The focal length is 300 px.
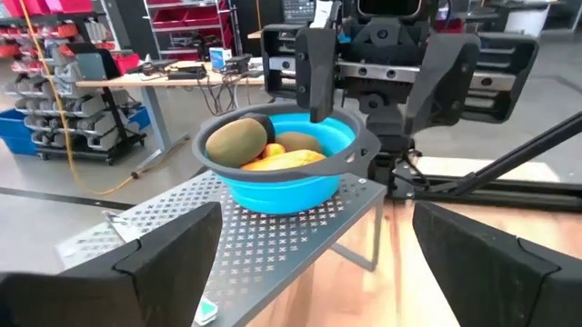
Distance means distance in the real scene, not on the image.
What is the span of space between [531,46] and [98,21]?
302.3 cm

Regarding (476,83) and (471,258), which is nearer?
(471,258)

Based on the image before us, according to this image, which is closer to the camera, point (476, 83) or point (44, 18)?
point (476, 83)

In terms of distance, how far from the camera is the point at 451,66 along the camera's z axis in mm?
170

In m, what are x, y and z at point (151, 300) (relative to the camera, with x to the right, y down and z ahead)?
(-0.031, 0.029, 0.064)

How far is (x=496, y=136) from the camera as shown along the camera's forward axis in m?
2.59

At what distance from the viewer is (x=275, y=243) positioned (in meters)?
0.30

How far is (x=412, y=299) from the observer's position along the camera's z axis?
399 mm

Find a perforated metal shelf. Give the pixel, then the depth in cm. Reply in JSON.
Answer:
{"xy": [238, 238], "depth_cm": 30.8}

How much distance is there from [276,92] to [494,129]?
3.11m

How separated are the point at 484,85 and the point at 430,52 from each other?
0.172ft

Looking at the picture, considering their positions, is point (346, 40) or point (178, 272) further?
point (346, 40)

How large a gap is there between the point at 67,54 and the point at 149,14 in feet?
9.10

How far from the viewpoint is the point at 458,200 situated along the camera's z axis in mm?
557

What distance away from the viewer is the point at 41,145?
9.230 ft

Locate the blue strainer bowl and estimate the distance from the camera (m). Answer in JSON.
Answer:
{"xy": [300, 186], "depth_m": 0.287}

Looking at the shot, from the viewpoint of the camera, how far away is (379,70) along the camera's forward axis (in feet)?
0.70

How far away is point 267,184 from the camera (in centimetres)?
28.1

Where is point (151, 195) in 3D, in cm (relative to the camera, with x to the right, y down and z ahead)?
(-106.8, 22.2, 220.5)
